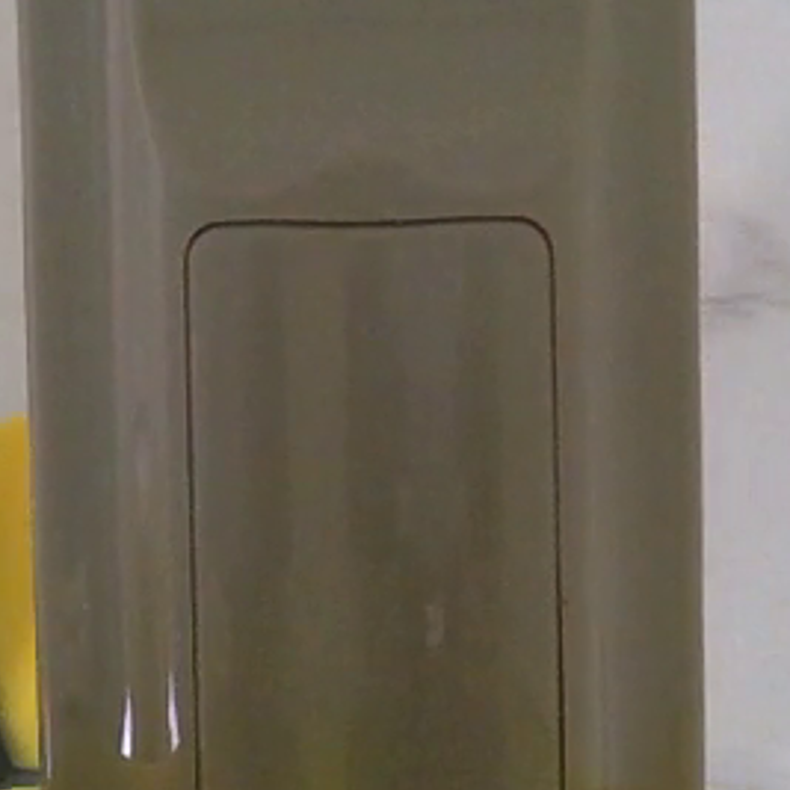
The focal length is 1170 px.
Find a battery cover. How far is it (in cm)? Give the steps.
Pixel: (374, 649)
Opposite edges: (193, 649), (556, 642)
Apparent size = √((556 − 193)² + (649 − 642)²) = 363 px
Physical size ≈ 2.5 cm
Distance = focal length × physical size ÷ apparent size = 1170 × 2.5 ÷ 363 = 8.1 cm
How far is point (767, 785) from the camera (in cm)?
28.1
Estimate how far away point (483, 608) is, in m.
0.079
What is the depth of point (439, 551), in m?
0.079
